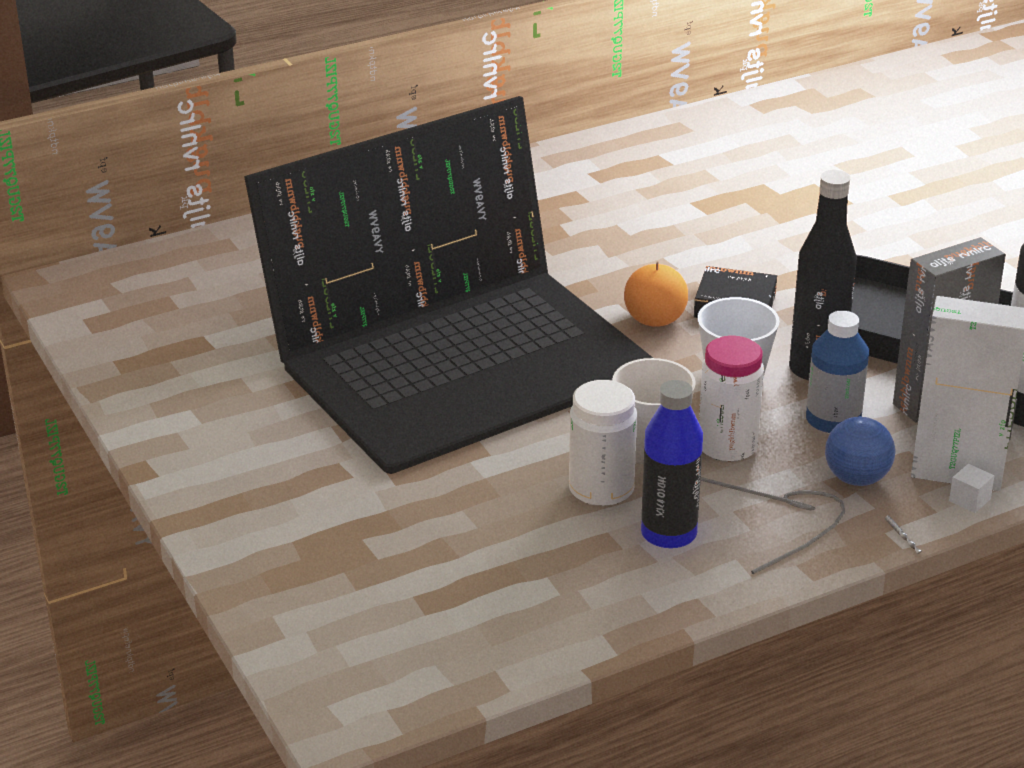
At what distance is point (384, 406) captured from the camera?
2.11 m

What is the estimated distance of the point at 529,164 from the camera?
2279mm

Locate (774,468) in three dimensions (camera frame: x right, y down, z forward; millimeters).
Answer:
(263, 85, 2040)

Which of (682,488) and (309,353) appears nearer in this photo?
(682,488)

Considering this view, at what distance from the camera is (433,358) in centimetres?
218.2

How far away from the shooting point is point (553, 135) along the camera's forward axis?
8.605 ft

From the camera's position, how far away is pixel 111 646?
8.891 ft

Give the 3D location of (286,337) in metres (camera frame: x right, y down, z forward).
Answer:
(-0.241, -0.050, 2.174)

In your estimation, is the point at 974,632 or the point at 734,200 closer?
the point at 734,200

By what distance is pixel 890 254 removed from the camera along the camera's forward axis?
238.1cm

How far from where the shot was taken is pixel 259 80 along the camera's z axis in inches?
93.62

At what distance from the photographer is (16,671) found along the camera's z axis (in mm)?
2881

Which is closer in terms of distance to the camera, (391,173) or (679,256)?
(391,173)

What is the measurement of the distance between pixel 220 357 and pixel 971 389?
799 millimetres

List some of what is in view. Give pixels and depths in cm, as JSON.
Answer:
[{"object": "box", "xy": [968, 389], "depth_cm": 195.2}, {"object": "ball", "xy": [860, 451], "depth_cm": 197.2}]

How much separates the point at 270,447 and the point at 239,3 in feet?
9.44

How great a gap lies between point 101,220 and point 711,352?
0.79 meters

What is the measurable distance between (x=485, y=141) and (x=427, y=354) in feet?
0.81
